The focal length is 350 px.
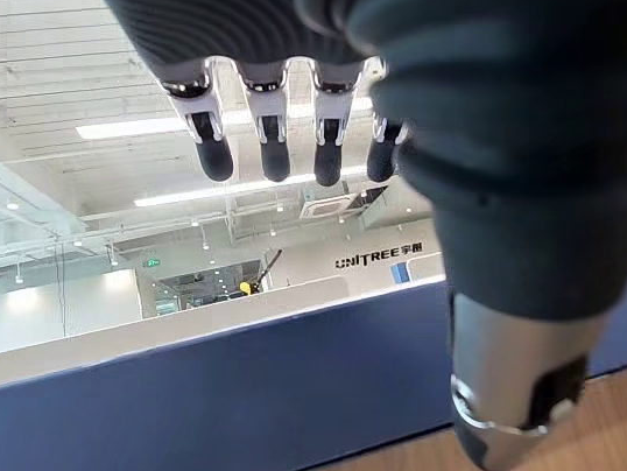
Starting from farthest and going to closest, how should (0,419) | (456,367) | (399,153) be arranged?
(0,419), (456,367), (399,153)

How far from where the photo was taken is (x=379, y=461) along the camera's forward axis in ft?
0.42

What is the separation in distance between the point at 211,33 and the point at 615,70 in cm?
5.7

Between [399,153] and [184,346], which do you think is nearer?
[399,153]

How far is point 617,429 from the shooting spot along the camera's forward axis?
14.5 cm

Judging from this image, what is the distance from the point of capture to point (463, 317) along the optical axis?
6.3 cm

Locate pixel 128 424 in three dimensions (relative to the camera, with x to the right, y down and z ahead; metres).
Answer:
(-0.072, 0.074, 0.137)

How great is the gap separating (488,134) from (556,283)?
0.077 ft

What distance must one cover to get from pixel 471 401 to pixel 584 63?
0.210ft

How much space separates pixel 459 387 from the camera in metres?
0.08

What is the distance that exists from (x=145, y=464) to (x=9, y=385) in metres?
0.07

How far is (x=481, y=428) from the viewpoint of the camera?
0.07m

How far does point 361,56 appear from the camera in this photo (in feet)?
0.26

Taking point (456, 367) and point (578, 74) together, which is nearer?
point (578, 74)

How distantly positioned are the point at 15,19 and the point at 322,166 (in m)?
2.15

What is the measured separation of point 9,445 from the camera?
0.441ft

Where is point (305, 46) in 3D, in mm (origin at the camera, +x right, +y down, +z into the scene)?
(-1, -37, 69)

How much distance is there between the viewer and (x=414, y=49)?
42 millimetres

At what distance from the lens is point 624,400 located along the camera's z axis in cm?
14.9

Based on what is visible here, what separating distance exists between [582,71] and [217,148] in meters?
0.14

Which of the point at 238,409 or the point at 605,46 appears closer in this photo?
the point at 605,46

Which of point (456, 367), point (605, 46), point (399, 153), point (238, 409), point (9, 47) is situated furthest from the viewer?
point (9, 47)

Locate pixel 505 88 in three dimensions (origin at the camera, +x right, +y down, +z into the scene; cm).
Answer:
(2.0, -1.6, 3.8)
